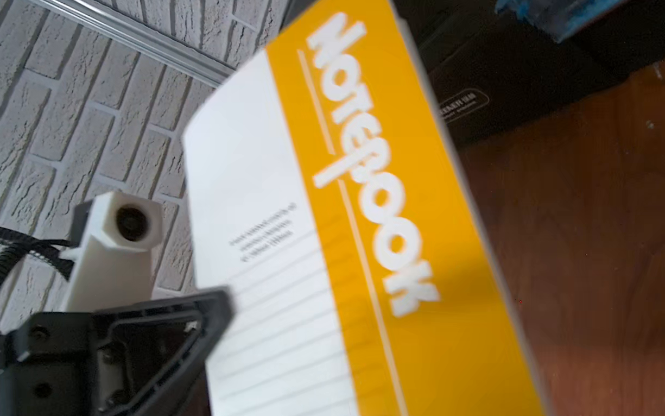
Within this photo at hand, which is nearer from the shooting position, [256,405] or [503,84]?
[256,405]

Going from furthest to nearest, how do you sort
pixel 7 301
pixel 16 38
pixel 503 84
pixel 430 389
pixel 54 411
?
pixel 16 38, pixel 7 301, pixel 503 84, pixel 54 411, pixel 430 389

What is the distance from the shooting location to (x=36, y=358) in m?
0.193

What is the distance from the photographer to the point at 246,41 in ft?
2.372

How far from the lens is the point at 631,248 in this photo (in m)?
0.167

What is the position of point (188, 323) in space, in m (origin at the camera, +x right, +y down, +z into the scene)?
(-0.074, 0.058, 0.199)

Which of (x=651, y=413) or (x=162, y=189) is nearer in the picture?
(x=651, y=413)

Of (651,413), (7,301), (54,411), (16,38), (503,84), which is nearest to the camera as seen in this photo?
(651,413)

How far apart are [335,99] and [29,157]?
0.717 m

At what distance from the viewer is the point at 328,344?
0.454ft

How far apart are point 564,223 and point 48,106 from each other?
2.660 ft

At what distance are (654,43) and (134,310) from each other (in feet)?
0.957

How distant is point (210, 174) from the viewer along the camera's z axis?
0.207 m

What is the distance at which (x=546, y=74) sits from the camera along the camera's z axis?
208 millimetres

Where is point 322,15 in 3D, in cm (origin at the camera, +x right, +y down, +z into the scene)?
(-0.3, -7.9, 17.4)

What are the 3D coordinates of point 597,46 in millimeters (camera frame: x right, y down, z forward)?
(138, -78, 181)

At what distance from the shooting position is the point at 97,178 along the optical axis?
71.0cm

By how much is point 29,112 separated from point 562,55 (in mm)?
803

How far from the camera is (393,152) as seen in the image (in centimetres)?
13.8

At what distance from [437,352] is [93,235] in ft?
0.777

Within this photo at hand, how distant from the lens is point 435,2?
7.18 inches

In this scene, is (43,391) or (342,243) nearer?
(342,243)

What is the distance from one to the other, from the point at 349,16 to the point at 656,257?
0.577 feet
